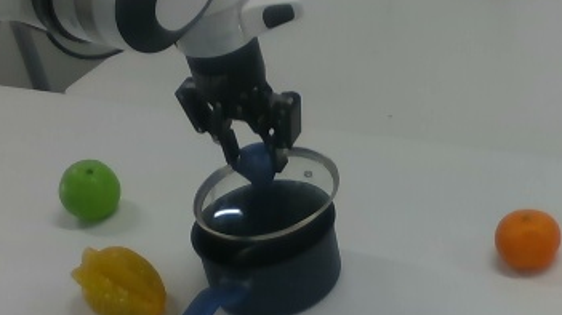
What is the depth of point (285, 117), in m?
1.00
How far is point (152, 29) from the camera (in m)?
0.82
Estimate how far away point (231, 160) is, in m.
1.09
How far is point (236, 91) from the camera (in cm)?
97.5
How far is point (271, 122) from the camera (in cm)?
103.4
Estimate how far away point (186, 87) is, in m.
1.04
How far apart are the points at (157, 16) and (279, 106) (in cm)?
20.7
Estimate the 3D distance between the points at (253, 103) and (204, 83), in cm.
5.8
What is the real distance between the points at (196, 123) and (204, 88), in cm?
9.4
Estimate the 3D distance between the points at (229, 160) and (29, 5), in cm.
31.0
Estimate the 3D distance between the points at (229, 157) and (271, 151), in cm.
6.4
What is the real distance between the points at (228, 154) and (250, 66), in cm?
14.7
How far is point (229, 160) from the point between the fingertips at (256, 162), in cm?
3.1
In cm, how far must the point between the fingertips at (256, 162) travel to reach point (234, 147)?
3.1
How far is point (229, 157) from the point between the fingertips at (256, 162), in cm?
3.1
